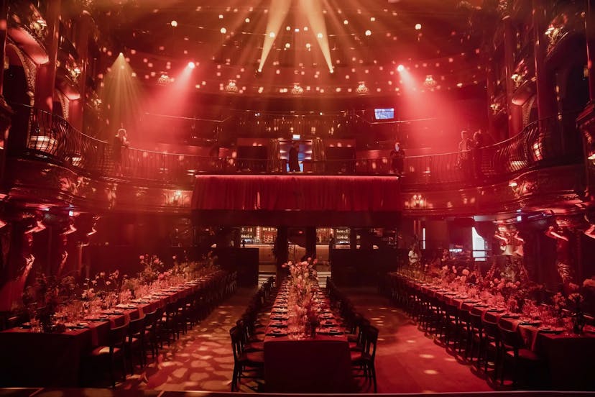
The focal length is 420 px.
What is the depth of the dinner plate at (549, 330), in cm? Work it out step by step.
Edge pixels: (538, 329), (564, 331)
Physical size ≈ 32.7 cm
Size in pixels = sqrt((564 - 538)^2 + (331 - 329)^2) = 26 px
Distance from the camera = focal length * physical size / size in pixels = 420 * 32.7 / 26 = 528.2 cm
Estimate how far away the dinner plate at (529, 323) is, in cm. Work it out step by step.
Edge pixels: (518, 323), (541, 323)
Physical size ≈ 31.2 cm
Size in pixels = 541 - 518 = 23 px
Distance from the camera = focal length * physical size / size in pixels = 420 * 31.2 / 23 = 569.7 cm
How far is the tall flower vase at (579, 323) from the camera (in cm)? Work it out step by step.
Edge pixels: (578, 311), (579, 334)
Physical size ≈ 28.3 cm
Size in pixels = sqrt((579 - 578)^2 + (334 - 311)^2) = 23 px
Distance from the camera = focal length * physical size / size in pixels = 420 * 28.3 / 23 = 516.8 cm
